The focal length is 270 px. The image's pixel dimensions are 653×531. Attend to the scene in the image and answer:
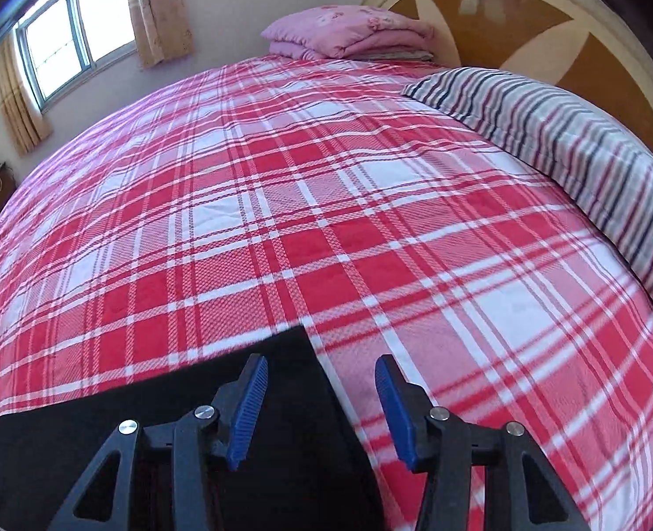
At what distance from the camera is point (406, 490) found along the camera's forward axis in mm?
82

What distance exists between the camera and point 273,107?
0.354 meters

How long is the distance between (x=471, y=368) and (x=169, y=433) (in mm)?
134

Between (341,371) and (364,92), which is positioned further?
(364,92)

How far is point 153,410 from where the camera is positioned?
108 millimetres

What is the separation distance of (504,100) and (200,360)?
1.417 ft

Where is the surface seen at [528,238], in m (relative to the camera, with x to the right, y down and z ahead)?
(0.162, -0.026, 0.171)

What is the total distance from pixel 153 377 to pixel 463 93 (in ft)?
1.553

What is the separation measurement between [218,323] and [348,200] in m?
0.131

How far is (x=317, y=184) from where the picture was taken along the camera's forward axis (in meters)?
0.222

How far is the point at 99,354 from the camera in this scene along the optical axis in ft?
0.441

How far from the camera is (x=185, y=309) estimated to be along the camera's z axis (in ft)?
0.510

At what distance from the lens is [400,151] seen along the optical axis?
0.250 metres

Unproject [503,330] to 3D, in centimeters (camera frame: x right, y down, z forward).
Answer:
(10.0, 3.4, 12.6)

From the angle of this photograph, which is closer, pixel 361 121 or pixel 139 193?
pixel 139 193

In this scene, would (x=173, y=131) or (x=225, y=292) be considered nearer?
(x=225, y=292)

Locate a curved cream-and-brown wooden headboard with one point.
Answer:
(536, 34)

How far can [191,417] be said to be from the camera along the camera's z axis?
0.213 feet
